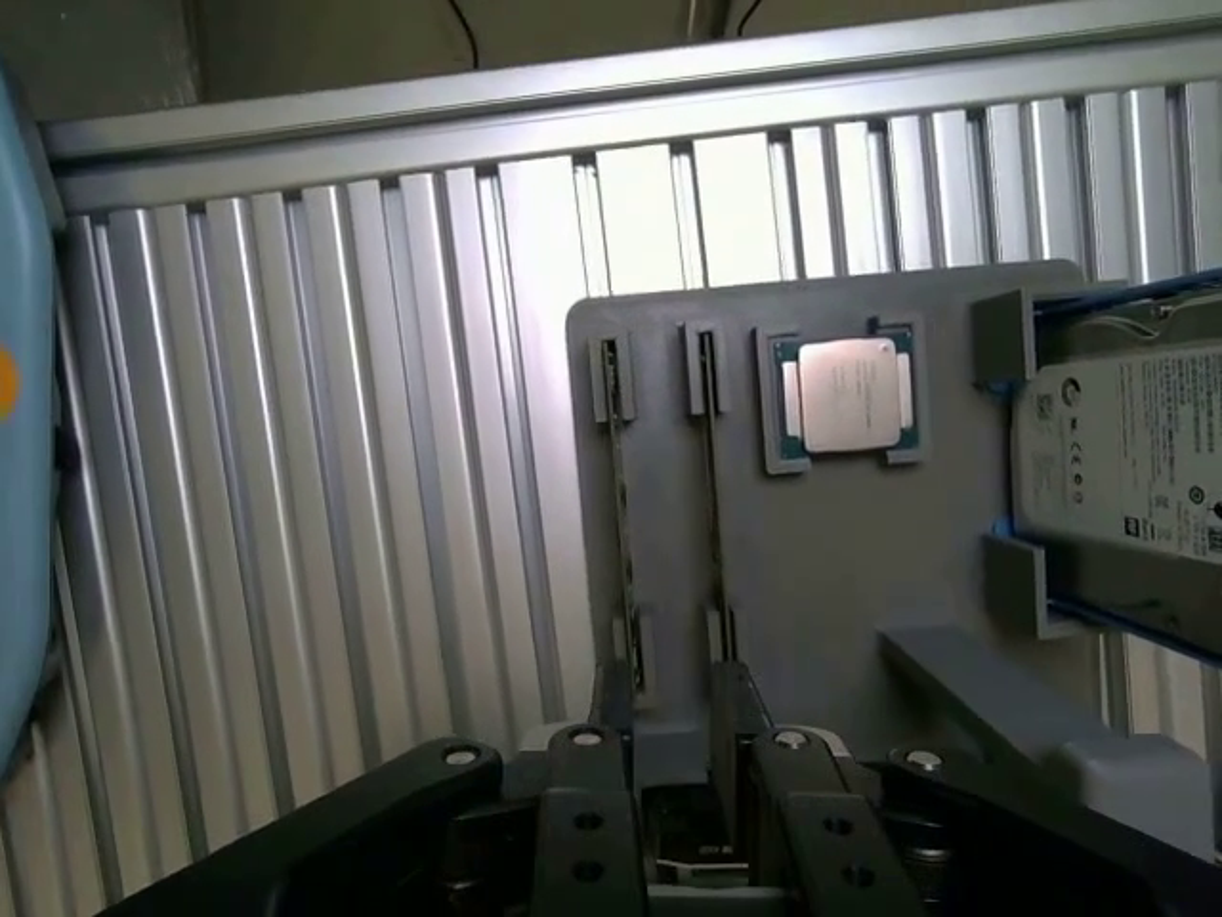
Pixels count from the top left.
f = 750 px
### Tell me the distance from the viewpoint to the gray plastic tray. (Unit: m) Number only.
0.304

